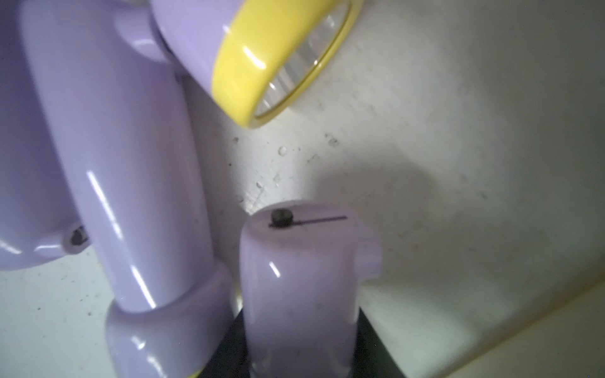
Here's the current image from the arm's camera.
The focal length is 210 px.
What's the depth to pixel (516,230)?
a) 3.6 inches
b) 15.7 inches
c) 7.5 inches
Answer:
a
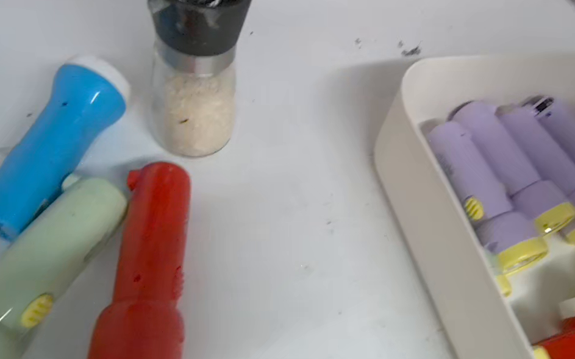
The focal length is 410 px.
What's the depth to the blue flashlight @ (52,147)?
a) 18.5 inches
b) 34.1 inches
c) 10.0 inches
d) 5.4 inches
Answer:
c
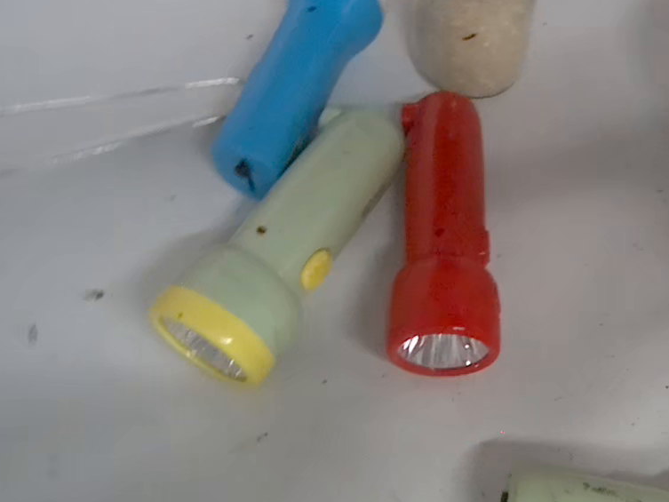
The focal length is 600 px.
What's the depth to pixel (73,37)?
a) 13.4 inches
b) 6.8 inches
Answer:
a
